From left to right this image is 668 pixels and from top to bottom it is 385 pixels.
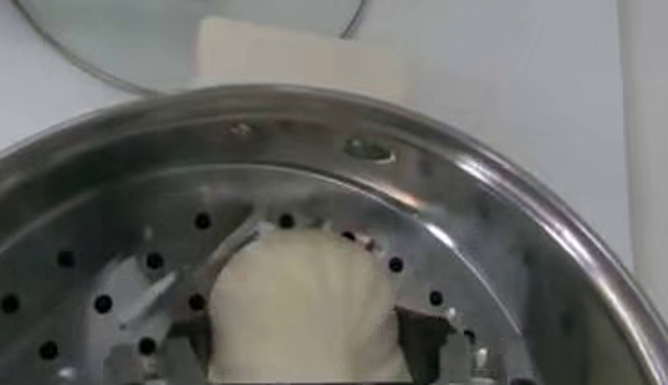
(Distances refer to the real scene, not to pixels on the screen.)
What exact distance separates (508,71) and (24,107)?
0.358 metres

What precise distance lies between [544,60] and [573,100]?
0.130 feet

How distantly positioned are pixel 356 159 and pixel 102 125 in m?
0.102

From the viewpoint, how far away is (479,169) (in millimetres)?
202

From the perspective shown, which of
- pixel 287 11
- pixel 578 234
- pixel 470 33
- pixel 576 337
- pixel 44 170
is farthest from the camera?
pixel 470 33

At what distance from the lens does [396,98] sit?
0.211 metres

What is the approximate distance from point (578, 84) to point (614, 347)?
0.328 meters

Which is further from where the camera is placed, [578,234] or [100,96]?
[100,96]

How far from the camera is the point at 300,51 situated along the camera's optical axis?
204mm

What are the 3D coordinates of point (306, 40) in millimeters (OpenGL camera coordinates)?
(-10, 53, -207)

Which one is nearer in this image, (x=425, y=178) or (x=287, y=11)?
(x=425, y=178)

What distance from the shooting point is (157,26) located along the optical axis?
0.399m

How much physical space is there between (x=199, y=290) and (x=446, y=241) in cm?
10.6

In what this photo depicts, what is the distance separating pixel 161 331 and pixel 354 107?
114mm

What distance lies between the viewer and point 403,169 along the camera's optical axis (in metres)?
0.227

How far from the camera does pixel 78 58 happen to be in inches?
14.91

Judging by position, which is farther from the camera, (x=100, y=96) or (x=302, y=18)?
(x=302, y=18)

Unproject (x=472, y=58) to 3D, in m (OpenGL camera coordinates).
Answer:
(0.107, 0.104, -0.475)

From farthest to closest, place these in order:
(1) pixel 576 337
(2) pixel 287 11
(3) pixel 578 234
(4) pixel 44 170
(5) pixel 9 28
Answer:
(2) pixel 287 11 → (5) pixel 9 28 → (1) pixel 576 337 → (3) pixel 578 234 → (4) pixel 44 170

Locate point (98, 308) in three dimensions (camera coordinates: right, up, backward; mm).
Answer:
(-91, -44, -221)

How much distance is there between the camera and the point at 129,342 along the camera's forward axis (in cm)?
22.0

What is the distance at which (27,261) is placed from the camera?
21.4 cm

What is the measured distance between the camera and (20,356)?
20.7 cm
